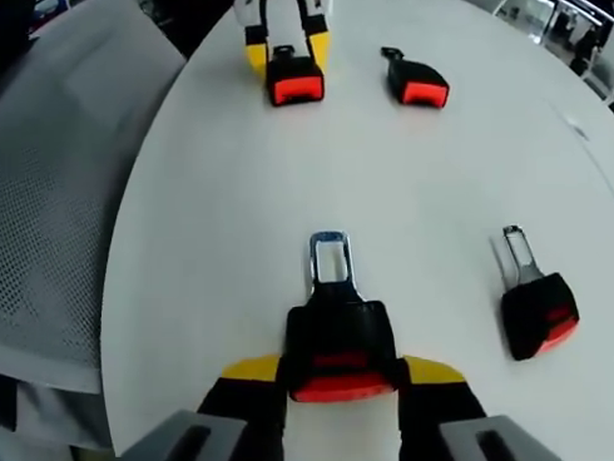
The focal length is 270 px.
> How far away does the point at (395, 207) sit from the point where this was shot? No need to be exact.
17 cm
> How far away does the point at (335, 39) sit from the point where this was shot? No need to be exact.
32 cm
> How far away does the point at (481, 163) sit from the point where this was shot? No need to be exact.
19 cm
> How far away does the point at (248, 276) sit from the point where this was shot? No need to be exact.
15 cm
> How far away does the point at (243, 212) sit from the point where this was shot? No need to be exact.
17 cm
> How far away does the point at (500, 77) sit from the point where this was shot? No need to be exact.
29 cm
